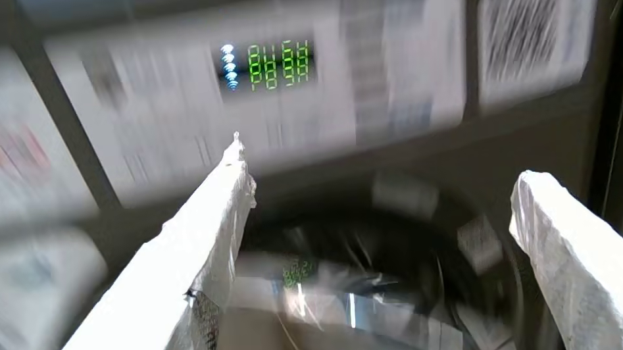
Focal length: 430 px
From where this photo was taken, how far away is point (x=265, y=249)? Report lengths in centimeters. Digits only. 38
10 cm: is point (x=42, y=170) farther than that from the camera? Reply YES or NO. YES.
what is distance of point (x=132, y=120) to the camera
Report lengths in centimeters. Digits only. 30
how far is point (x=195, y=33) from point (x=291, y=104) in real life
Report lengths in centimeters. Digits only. 8
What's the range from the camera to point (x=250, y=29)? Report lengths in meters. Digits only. 0.29
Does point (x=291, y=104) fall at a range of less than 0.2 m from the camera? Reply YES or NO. NO.
